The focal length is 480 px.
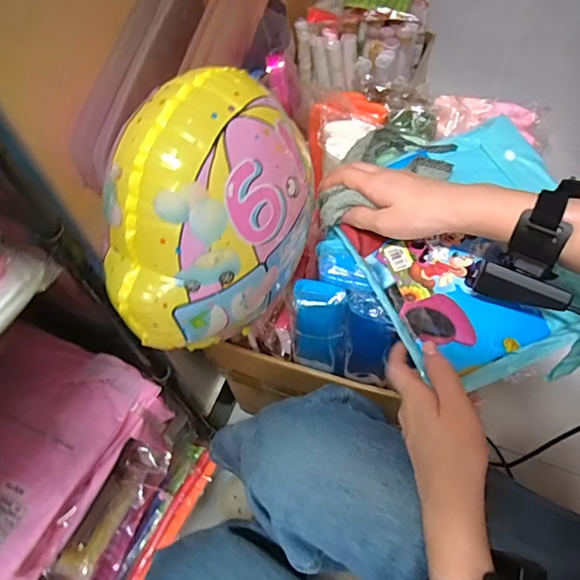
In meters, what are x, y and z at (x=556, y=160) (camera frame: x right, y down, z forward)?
(0.854, -0.417, 1.550)

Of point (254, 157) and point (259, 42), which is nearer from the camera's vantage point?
point (254, 157)

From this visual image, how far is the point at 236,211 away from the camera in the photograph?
0.33 meters

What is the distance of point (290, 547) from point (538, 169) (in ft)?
1.42

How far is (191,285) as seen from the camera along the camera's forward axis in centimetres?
34.5

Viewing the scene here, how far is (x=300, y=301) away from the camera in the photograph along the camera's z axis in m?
0.45

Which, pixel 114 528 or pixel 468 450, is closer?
pixel 468 450

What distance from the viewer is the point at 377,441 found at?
39.5cm

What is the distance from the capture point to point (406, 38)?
676mm

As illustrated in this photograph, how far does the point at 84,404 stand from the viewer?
506 mm

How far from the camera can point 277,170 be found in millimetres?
349

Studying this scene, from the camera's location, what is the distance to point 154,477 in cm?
62.1

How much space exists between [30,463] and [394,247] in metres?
0.40

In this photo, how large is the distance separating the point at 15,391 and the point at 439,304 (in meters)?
0.45

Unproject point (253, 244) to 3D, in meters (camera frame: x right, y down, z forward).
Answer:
(-0.026, -0.033, 0.349)

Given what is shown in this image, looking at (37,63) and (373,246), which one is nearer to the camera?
(373,246)

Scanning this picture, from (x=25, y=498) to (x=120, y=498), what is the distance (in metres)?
0.18

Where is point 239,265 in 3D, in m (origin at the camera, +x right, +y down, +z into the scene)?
(-0.037, -0.018, 0.350)

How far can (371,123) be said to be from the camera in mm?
561

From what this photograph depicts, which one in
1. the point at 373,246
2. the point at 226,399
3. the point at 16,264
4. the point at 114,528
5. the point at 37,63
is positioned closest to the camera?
the point at 16,264

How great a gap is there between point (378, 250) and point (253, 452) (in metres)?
0.21

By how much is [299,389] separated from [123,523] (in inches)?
11.00

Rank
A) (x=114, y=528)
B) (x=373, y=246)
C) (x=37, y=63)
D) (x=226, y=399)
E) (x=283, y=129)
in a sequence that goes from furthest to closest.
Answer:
(x=226, y=399)
(x=114, y=528)
(x=37, y=63)
(x=373, y=246)
(x=283, y=129)
